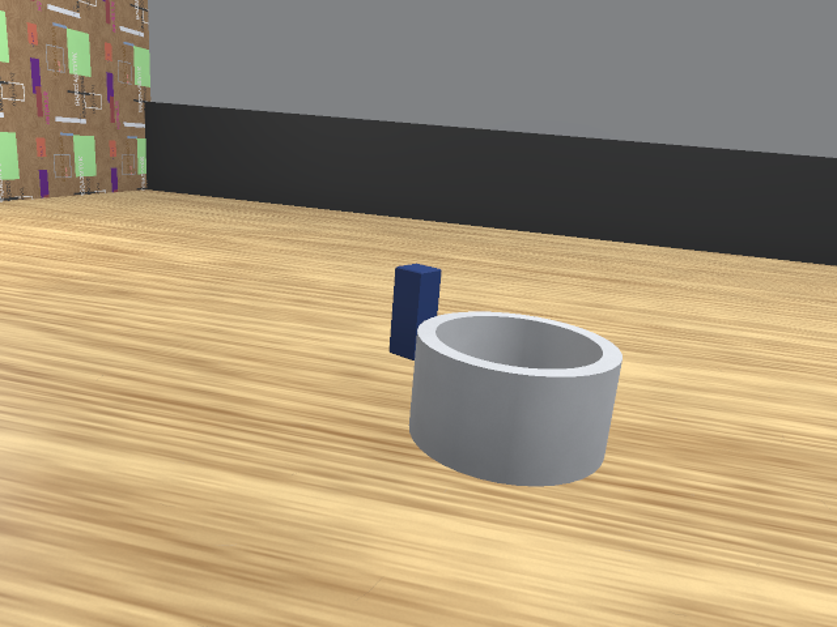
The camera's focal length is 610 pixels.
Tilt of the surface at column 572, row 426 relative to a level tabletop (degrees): 90°
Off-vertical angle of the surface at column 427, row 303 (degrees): 0°
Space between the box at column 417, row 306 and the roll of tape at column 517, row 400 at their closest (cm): 5.6 centimetres
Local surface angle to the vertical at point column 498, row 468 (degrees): 0°
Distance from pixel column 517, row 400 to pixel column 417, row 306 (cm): 14.3 centimetres
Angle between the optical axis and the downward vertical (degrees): 75°
